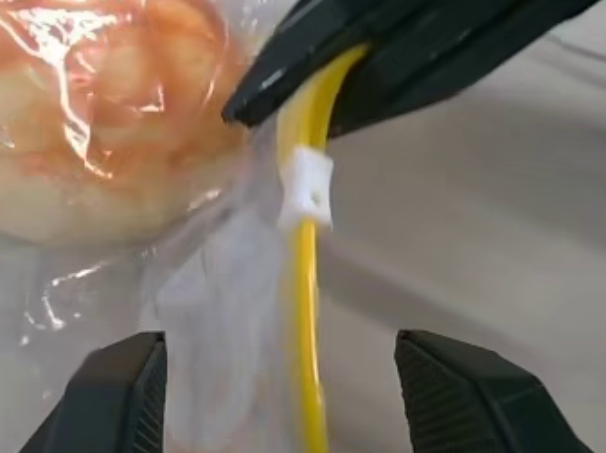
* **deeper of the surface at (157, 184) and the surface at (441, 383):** surface at (157, 184)
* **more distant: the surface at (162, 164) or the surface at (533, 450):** surface at (162, 164)
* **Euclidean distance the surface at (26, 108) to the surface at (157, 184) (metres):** 0.03
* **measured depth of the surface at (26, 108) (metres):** 0.15
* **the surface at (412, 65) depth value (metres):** 0.13
